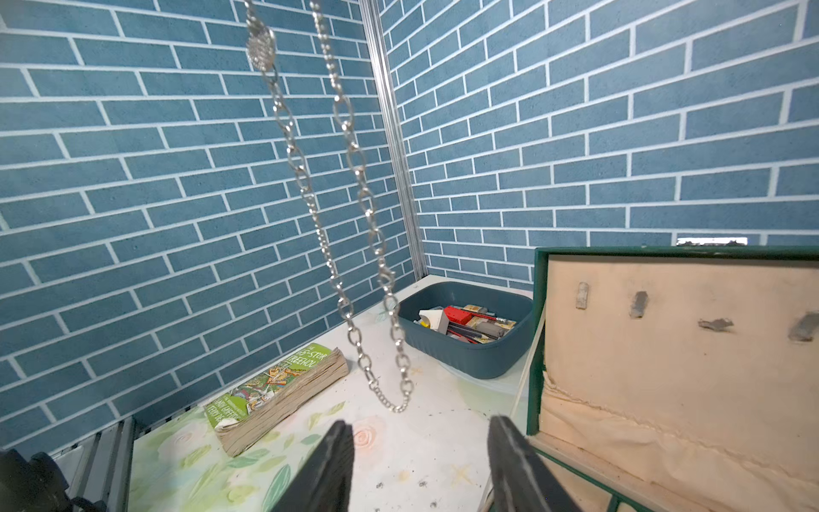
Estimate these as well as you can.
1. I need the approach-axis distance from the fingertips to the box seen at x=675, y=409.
It's 3.3 inches.
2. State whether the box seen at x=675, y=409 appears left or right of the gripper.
Hmm, right.
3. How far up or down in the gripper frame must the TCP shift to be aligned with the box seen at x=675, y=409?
Move the gripper 3.8 inches down.
